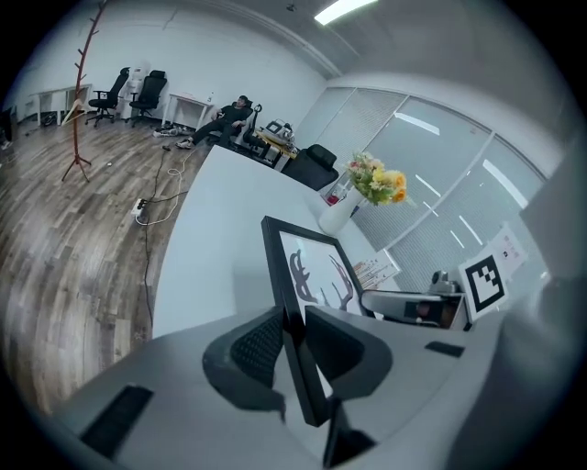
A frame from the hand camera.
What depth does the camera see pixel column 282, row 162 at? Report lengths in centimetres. 260 centimetres
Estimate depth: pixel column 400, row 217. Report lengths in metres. 1.10 metres
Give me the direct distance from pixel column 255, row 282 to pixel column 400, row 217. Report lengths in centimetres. 141 centimetres
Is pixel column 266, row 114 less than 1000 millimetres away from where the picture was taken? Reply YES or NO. NO
